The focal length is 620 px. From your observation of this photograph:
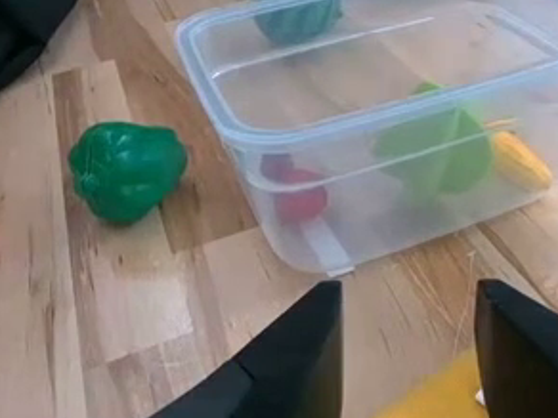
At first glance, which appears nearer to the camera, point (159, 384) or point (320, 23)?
point (159, 384)

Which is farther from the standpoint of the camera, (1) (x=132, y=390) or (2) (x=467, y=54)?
(2) (x=467, y=54)

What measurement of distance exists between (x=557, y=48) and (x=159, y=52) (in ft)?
0.966

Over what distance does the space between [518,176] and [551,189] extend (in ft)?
0.106

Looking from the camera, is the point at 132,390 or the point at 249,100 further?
the point at 249,100

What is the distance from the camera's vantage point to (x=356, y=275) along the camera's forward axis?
0.876 feet

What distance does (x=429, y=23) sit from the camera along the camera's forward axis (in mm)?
325

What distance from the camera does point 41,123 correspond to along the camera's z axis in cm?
41.0

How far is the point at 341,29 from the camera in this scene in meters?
0.313

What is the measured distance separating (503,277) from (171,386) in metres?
0.139

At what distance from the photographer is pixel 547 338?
3.04 inches

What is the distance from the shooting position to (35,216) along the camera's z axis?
13.11 inches

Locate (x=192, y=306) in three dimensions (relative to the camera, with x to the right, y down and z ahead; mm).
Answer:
(-35, 41, 267)

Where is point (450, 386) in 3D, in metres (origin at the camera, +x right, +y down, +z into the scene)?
(0.055, 0.057, 0.195)

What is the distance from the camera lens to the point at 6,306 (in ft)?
0.932

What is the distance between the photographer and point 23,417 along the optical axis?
0.238 metres

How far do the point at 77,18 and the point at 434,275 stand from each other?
413 mm

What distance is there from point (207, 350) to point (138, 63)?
0.906ft

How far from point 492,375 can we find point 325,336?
2.8cm

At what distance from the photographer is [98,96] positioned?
429 millimetres

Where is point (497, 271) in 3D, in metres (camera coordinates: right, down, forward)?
(0.093, 0.027, 0.257)
